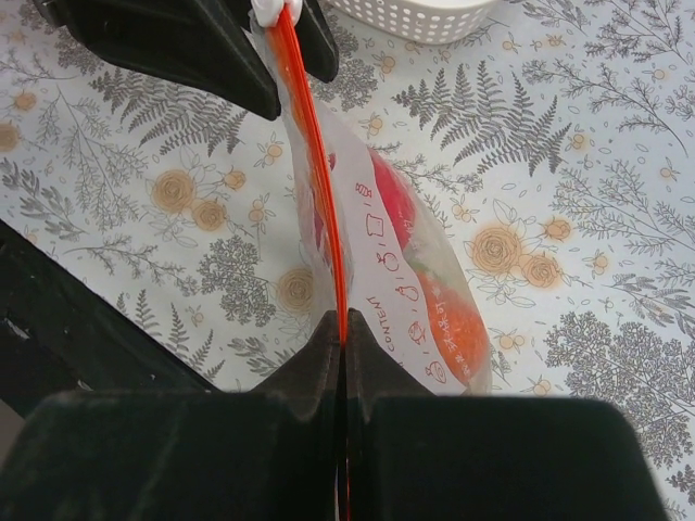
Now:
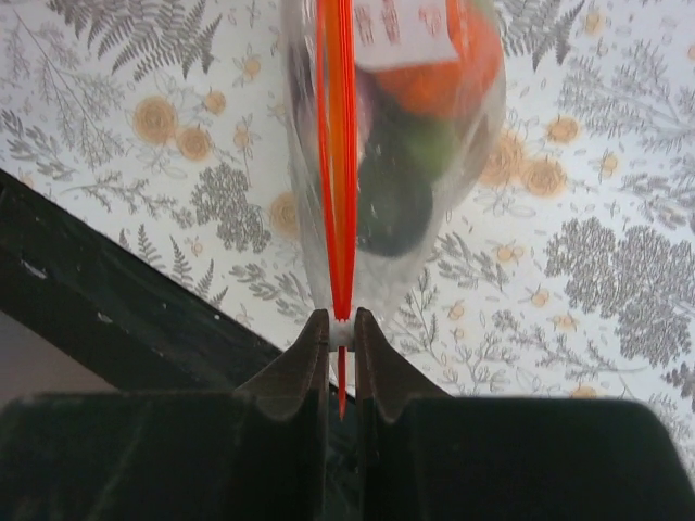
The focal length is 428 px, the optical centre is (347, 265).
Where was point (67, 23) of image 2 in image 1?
[105, 100]
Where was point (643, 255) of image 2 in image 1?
[638, 351]
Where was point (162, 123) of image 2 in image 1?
[180, 194]
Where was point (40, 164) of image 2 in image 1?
[49, 223]
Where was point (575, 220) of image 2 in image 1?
[572, 313]
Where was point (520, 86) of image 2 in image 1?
[519, 188]
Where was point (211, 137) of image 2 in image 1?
[227, 210]
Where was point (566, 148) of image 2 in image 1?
[561, 245]
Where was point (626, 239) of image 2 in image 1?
[620, 334]
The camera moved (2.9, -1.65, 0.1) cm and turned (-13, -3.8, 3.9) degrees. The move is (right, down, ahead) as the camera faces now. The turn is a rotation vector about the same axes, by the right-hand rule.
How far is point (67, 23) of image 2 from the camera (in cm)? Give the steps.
Same point in image 1: (105, 100)
Lens distortion: small
Corrected for the turn = (105, 100) rotated by (13, 3.8, -3.9) degrees = (101, 3)
Shift in x = 101 - 67 = 34 px
Pixels from centre = 101 - 347 = -246 px
Depth = (focal length × move right - pixels from centre × move ahead) / shift = (428 × 2.9 - (-246) × 0.1) / 34 = (1241.2 - (-24.6)) / 34 = 1265.8 / 34 = 37.2 cm
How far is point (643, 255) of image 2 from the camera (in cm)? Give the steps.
Same point in image 1: (638, 351)
Lens distortion: small
Corrected for the turn = (638, 351) rotated by (13, 3.8, -3.9) degrees = (679, 233)
Shift in x = 679 - 643 = 36 px
Pixels from centre = 679 - 347 = 332 px
Depth = (focal length × move right - pixels from centre × move ahead) / shift = (428 × 2.9 - 332 × 0.1) / 36 = (1241.2 - 33.2) / 36 = 1208 / 36 = 33.6 cm
